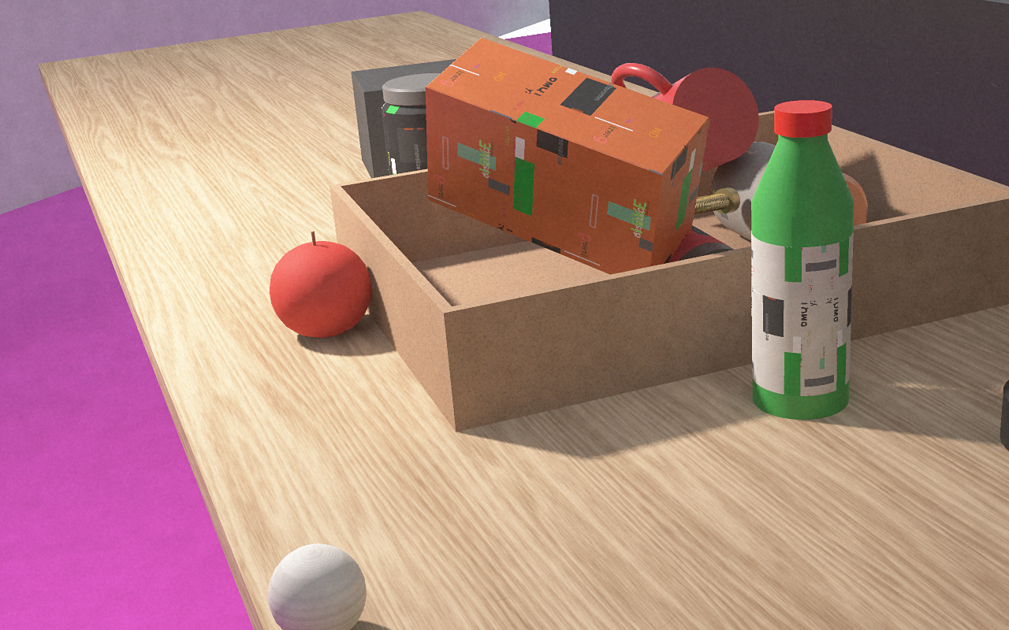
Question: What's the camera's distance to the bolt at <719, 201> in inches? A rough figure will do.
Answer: 36

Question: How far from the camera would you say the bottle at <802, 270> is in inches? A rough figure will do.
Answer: 27

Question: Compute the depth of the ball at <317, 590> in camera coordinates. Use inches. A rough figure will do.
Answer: 21

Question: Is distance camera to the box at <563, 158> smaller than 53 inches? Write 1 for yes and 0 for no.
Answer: 1

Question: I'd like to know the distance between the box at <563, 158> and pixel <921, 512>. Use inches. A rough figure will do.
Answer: 12

